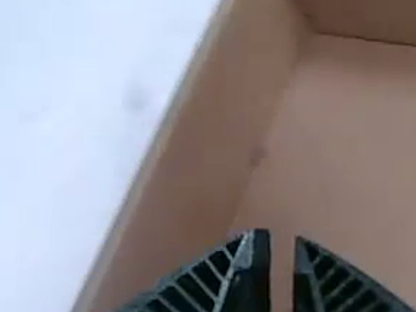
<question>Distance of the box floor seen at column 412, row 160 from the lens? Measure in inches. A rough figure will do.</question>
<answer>The range from the camera to the box floor seen at column 412, row 160 is 8 in.</answer>
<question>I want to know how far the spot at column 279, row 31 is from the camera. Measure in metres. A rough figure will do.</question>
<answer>The range from the camera to the spot at column 279, row 31 is 0.23 m.</answer>
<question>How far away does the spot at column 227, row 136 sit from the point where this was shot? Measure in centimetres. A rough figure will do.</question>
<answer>The distance between the lens and the spot at column 227, row 136 is 22 cm.</answer>
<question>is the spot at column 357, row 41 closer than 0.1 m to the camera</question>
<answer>no</answer>
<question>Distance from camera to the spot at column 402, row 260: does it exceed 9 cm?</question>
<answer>yes</answer>
